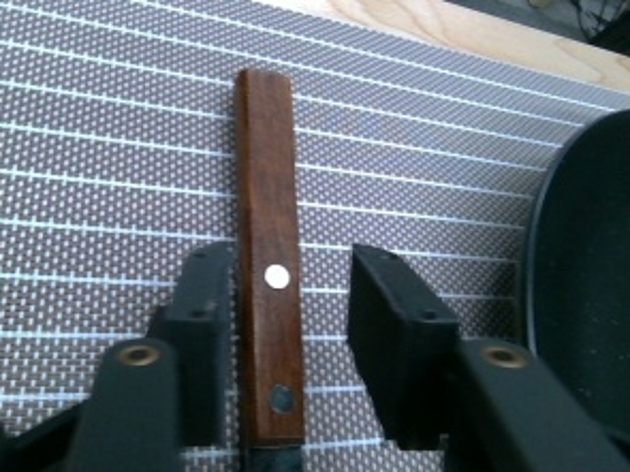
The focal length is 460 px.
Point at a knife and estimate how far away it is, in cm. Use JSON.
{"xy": [263, 109], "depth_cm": 11.4}
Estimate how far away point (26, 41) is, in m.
0.124
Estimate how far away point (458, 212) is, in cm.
15.2
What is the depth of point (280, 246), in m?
0.098
